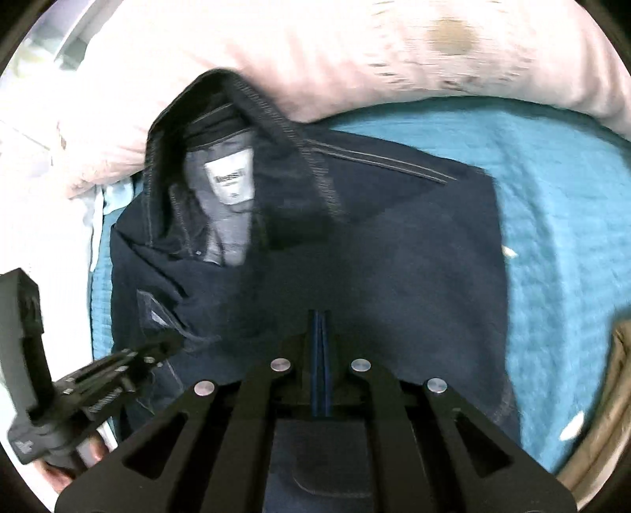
<question>Work out how far point (153, 262) is from the camera's viewpoint. (in centimetres)</question>
<answer>23.3 cm</answer>
<question>how far away is the pale pink pillow at pixel (354, 60) from the camera in this shot
(in centimetres)</question>
<answer>13.8 cm</answer>
<question>How far off is point (424, 219) from whoever took this picture (centimetres)?</question>
<answer>16.7 cm</answer>
<question>Is point (497, 380) in excess of 30 cm from the lens? Reply YES or NO.</question>
<answer>NO</answer>
<question>Which is nearer to us in this shot, point (469, 270) or point (226, 440)?</question>
<answer>point (226, 440)</answer>
<question>For point (293, 348) and point (262, 454), which is farther from the camera?</question>
<answer>point (293, 348)</answer>
<question>I'm wondering how far point (497, 380) is from the pale pink pillow at pixel (354, 60). (in centimetres)</question>
<answer>27.0 cm</answer>
